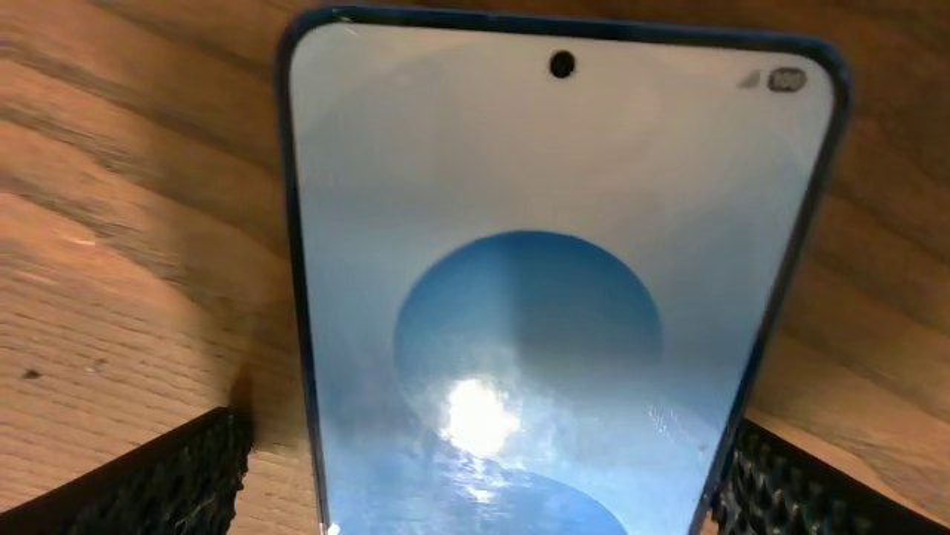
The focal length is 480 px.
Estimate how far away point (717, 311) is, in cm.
7.4
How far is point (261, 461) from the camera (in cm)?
10.1
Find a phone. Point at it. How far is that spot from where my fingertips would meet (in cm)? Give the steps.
Where the fingertips would meet: pixel (473, 439), depth ≈ 9.5 cm
Phone: pixel (555, 171), depth ≈ 6.6 cm
Forward = object depth − fingertip depth = 6.6 − 9.5 = -2.9 cm
Right of the fingertips ≈ 1.2 cm
Down from the fingertips ≈ -4.7 cm
Straight-line distance = √(forward² + right² + down²) = √((-2.9)² + 1.2² + (-4.7)²) = 5.7 cm
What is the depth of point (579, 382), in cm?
8.1
